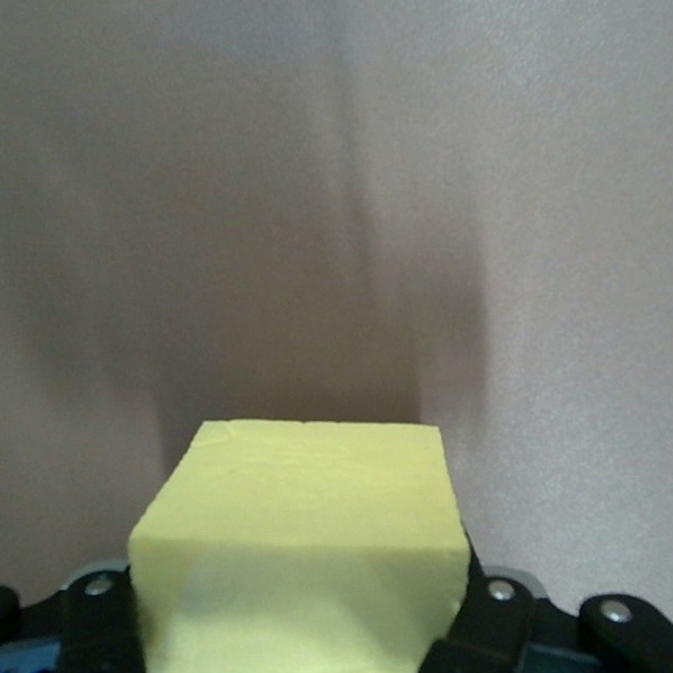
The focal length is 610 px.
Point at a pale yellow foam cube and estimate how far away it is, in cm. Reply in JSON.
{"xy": [299, 550], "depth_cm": 11.1}
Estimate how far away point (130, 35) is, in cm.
16.4
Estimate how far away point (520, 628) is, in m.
0.101
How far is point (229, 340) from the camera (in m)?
0.176
